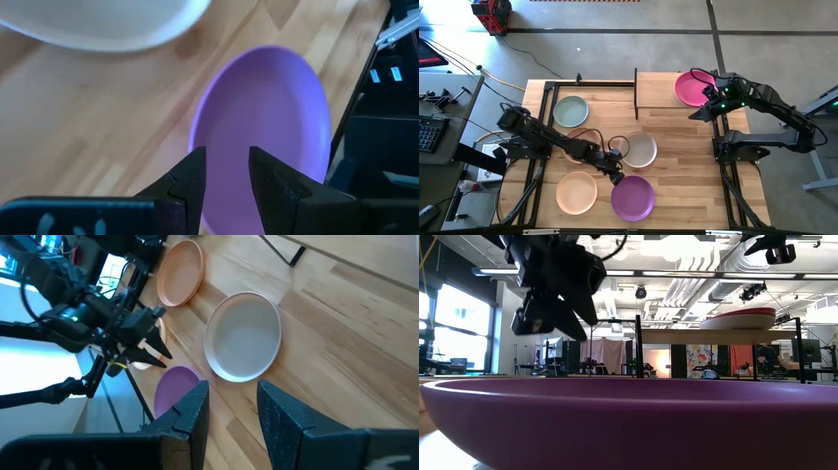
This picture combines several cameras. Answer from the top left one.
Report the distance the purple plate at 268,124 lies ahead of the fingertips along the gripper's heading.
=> approximately 0.120 meters
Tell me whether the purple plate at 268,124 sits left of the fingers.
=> no
